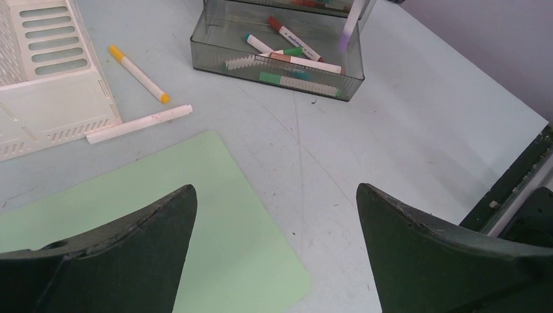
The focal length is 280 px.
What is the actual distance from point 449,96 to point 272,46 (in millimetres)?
318

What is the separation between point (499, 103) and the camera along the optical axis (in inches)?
19.63

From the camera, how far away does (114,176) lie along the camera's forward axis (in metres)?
0.304

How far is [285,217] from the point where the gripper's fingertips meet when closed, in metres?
0.176

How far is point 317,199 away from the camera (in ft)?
1.106

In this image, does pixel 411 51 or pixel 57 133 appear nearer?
pixel 57 133

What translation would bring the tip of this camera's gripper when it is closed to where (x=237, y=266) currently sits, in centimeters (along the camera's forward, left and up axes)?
(13.2, 4.0, -9.2)

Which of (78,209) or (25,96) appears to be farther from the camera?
(78,209)

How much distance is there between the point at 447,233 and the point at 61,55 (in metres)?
0.472

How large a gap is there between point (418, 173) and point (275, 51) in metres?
0.269

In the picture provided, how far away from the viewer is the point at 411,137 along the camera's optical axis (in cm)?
41.7

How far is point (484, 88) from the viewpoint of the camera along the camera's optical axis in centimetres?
51.2

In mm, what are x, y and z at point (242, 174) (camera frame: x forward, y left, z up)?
(335, 43, -20)

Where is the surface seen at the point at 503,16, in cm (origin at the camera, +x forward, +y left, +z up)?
(51.8, -42.0, 26.2)

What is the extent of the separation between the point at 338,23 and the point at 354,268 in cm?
38.5

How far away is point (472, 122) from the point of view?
46.0cm

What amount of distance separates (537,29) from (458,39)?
0.125m

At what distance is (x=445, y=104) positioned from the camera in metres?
0.470

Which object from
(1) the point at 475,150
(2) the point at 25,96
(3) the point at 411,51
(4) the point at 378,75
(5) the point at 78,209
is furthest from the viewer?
(3) the point at 411,51

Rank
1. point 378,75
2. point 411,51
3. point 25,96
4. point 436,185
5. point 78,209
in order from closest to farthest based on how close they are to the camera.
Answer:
point 25,96 < point 78,209 < point 436,185 < point 378,75 < point 411,51

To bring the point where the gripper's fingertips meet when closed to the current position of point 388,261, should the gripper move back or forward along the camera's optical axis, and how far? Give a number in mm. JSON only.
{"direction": "back", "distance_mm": 43}

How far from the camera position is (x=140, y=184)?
1.004 feet

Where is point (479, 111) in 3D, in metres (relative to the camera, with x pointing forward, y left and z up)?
(0.477, -0.346, 0.080)

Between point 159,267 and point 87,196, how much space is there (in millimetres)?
241

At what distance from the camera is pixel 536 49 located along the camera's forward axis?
0.504 m

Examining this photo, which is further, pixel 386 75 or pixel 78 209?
pixel 386 75

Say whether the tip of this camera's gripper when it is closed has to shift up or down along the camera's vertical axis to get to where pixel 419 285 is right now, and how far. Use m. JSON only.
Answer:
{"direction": "down", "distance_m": 0.021}
